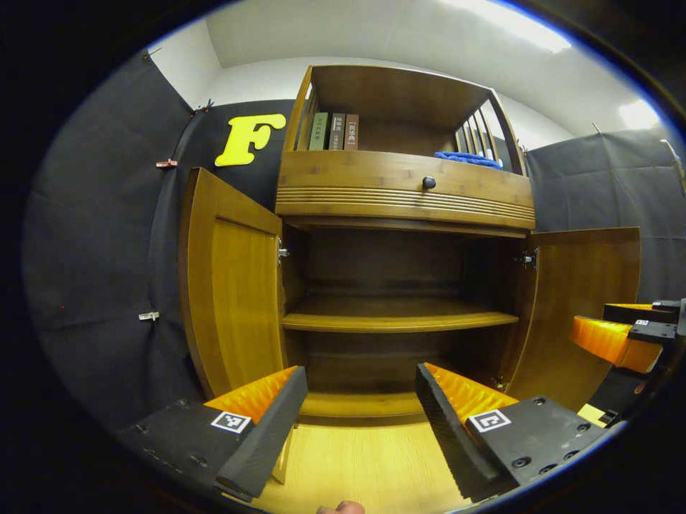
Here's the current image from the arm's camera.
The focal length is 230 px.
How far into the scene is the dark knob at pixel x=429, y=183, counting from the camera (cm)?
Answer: It's roughly 38.1 centimeters from the lens.
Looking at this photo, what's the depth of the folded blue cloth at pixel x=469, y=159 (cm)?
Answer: Close to 47.0 centimeters.
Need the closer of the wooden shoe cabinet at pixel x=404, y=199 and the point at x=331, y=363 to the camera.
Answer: The wooden shoe cabinet at pixel x=404, y=199, by the look of it.
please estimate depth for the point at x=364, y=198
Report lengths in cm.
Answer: Roughly 40.1 centimeters.
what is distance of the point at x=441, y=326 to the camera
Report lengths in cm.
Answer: Roughly 41.3 centimeters.
